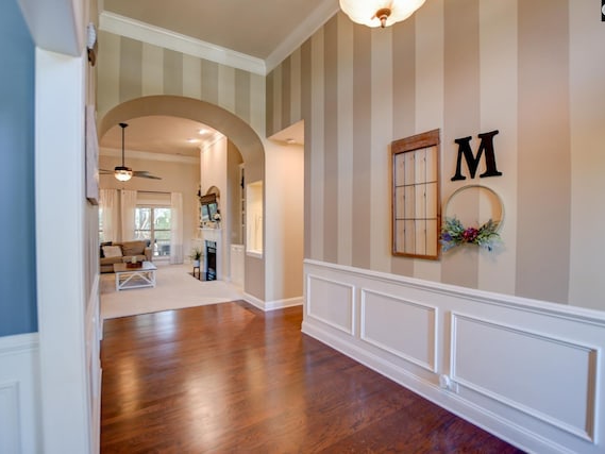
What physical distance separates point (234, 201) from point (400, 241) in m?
4.94

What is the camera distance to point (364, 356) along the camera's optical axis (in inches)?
115

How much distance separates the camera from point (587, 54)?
1.58 meters

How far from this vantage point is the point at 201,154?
8.57 meters

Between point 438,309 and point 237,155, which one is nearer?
point 438,309

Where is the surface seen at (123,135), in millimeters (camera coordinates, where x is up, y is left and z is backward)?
(2186, 4276, -7219)

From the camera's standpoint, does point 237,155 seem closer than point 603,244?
No

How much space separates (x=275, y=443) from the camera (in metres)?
1.88

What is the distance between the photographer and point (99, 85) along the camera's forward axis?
338cm

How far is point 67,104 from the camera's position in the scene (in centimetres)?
116

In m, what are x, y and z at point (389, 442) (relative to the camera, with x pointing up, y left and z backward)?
(-1.35, -0.55, -1.89)

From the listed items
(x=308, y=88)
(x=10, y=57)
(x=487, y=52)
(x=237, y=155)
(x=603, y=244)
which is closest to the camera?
(x=10, y=57)

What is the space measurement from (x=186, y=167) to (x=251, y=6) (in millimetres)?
7474

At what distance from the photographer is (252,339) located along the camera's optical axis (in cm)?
348

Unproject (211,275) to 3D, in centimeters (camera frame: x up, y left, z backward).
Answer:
(-119, 222, -734)

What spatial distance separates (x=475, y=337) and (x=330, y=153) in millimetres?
2193

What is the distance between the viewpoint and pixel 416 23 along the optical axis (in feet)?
7.86

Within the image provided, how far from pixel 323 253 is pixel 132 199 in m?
7.84

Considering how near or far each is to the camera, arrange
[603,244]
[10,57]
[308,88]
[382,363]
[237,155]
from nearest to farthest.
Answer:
[10,57]
[603,244]
[382,363]
[308,88]
[237,155]

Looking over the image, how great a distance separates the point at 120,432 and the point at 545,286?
109 inches

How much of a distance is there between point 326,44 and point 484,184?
2403 mm

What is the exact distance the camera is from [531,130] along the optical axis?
178 cm
